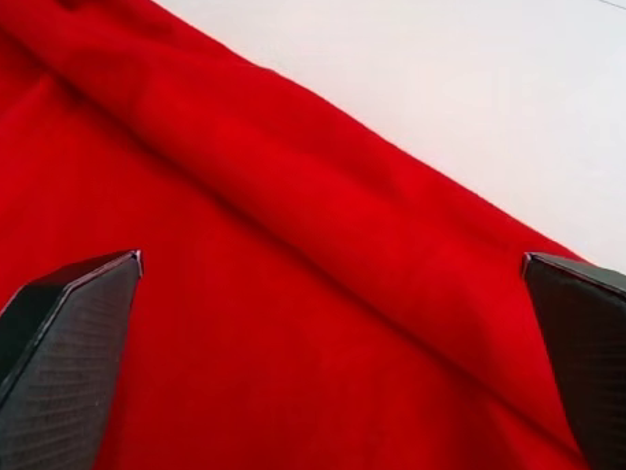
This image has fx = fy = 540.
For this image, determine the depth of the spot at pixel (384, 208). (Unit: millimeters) 153 millimeters, roughly.
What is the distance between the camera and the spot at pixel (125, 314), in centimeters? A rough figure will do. 9 centimeters.
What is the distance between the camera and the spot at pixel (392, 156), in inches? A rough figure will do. Depth: 7 inches.
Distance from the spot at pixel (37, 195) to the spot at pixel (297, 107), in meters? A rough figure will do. Estimated: 0.09 meters.
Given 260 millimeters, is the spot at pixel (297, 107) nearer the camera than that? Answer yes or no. yes
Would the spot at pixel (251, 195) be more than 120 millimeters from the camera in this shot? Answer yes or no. yes
